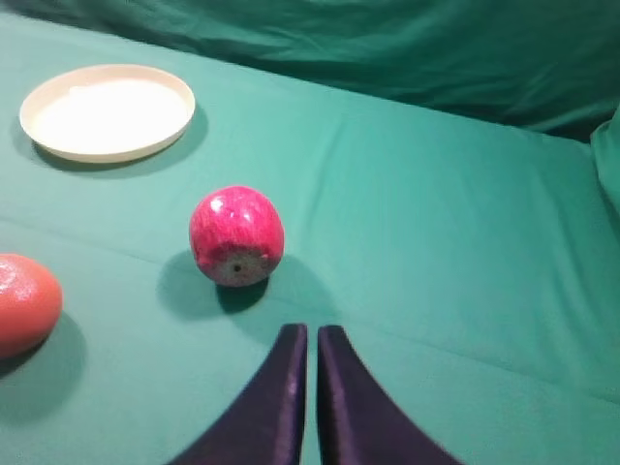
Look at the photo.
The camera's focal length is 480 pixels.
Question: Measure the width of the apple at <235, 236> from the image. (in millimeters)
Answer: 74 mm

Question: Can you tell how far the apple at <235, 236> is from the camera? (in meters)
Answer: 0.359 m

